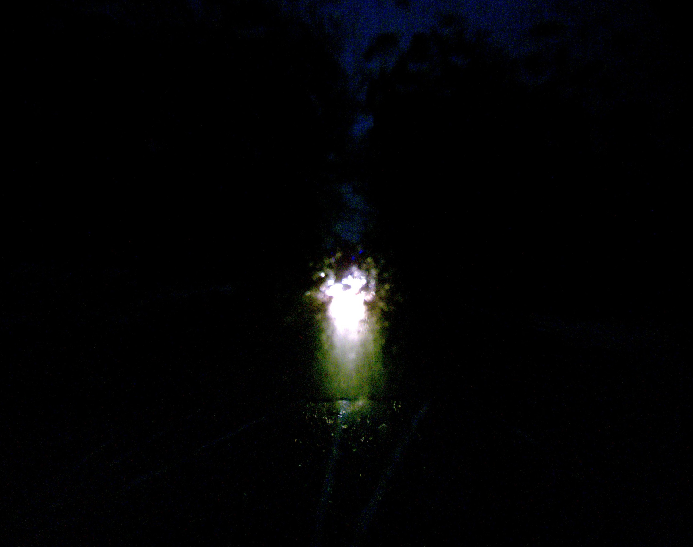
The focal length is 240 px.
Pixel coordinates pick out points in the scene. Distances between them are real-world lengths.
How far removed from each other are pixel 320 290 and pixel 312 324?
17.2 m

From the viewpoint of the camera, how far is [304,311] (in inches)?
433

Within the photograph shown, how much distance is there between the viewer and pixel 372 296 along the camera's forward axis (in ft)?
61.0

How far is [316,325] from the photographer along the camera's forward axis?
8409mm

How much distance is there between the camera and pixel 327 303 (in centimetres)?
1501

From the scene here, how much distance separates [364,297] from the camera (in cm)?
1758

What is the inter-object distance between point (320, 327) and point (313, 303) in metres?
6.05

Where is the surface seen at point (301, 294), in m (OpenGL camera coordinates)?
(-2.54, -1.03, -13.43)

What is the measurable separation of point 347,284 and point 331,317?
378 inches

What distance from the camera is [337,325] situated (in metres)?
8.05

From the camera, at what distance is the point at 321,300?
15924 mm

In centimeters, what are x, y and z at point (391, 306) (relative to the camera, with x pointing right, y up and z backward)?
(225, -158, -1262)

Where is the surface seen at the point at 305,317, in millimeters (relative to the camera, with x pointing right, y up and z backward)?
(-1727, -1699, -9926)

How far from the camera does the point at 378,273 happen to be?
71556 millimetres

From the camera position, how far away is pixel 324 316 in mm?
10171

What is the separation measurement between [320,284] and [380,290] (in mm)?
7260

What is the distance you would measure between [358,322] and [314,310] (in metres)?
3.62
